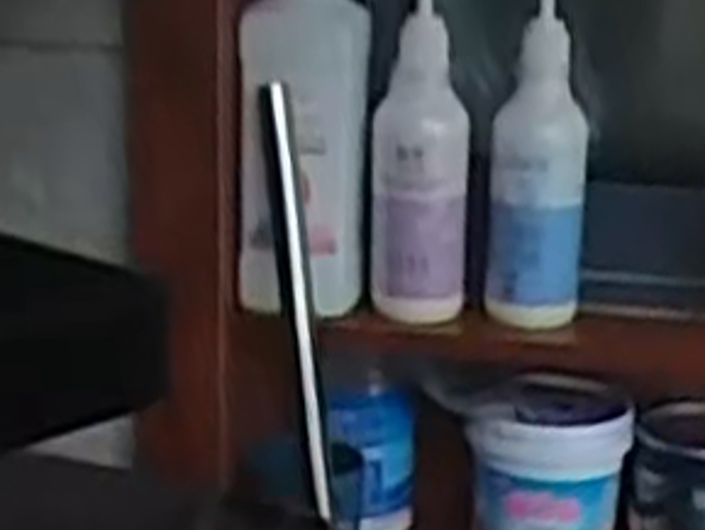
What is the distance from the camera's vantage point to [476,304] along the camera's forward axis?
1.190m

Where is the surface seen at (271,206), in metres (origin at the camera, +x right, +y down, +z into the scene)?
(-0.052, -0.038, 1.160)

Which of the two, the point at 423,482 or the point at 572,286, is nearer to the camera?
the point at 572,286

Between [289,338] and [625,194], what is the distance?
258 millimetres

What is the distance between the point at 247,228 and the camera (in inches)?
45.04

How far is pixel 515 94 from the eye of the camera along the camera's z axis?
1.158 m

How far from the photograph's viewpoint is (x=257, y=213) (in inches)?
45.15

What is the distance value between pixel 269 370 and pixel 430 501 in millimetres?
233

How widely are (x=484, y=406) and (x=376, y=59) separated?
0.271 metres

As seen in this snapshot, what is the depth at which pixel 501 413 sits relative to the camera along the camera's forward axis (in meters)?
1.298

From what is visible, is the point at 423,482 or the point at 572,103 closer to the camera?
the point at 572,103

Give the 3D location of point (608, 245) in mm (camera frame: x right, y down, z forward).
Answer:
(178, -14, 1203)

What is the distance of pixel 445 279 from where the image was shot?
117.7 centimetres

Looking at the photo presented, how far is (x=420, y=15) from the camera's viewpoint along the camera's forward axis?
1.176 meters

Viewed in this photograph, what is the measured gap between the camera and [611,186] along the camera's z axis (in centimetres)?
120.8

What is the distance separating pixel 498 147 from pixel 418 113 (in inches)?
2.36

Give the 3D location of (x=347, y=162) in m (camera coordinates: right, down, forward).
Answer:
(-0.003, -0.071, 1.218)

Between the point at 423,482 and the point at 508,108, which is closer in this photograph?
the point at 508,108

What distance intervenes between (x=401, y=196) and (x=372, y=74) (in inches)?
4.54

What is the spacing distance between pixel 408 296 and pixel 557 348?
0.396ft

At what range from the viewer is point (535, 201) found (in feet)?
3.907
